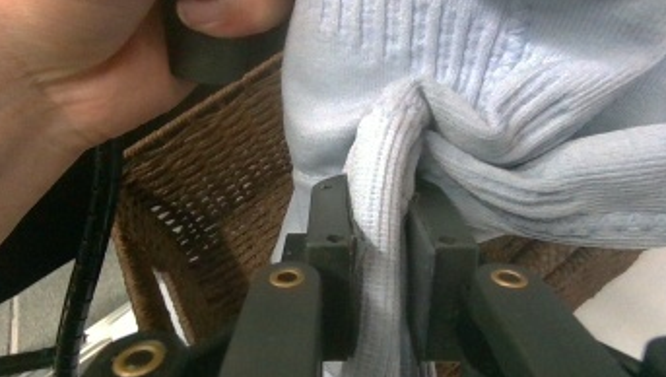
Input: Give the depth of pixel column 164, row 206 relative to the camera. (in centimeters)
Output: About 36 centimetres from the camera.
Input: Which of the two, pixel column 383, row 2 or pixel column 105, row 181, is further from the camera?
Output: Pixel column 105, row 181 is deeper.
Input: what is distance of pixel column 105, row 311 to the camera
(in centimeters)
Output: I'd estimate 120 centimetres.
Input: Tell me the distance from the viewpoint to pixel column 663, row 138. (in centimeters)
Output: Maybe 9 centimetres.
Input: Compared with pixel column 445, row 179, is pixel column 270, row 243 farther from the camera? (Y/N)
Output: Y
Input: How far are pixel column 105, row 311 and pixel column 270, row 243 from each other, in centimeters?
Output: Straight line: 107 centimetres.
Input: How far apart are pixel column 164, row 206 and pixel column 105, row 181 in real space, point to point, in centimeters?
Output: About 22 centimetres apart.
